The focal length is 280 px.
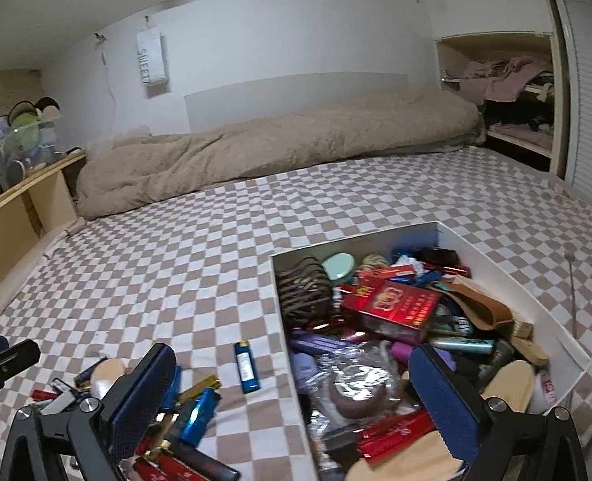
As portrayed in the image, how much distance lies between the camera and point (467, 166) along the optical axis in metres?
0.898

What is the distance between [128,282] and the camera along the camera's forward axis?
55.8cm

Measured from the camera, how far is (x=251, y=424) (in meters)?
0.254

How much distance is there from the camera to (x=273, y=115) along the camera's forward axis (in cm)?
124.3

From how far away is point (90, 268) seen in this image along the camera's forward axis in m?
0.630

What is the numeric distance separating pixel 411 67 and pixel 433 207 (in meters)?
1.085

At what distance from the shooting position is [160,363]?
87 millimetres

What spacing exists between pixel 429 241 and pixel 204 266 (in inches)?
17.32

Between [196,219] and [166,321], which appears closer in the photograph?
[166,321]

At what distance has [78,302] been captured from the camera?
0.502 metres

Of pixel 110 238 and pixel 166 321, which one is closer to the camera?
pixel 166 321

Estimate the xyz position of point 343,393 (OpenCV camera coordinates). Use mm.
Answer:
(36, 116, 184)

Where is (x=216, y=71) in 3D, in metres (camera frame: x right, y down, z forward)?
(-0.372, -0.815, 1.103)

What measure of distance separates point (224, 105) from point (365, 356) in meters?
1.294

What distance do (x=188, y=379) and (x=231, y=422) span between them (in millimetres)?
97

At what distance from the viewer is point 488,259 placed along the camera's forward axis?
277mm

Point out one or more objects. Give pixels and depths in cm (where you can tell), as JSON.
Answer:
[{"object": "red box", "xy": [393, 305], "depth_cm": 24.1}, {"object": "white container", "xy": [556, 355]}]

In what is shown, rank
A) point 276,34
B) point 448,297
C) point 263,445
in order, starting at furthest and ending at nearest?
1. point 276,34
2. point 448,297
3. point 263,445
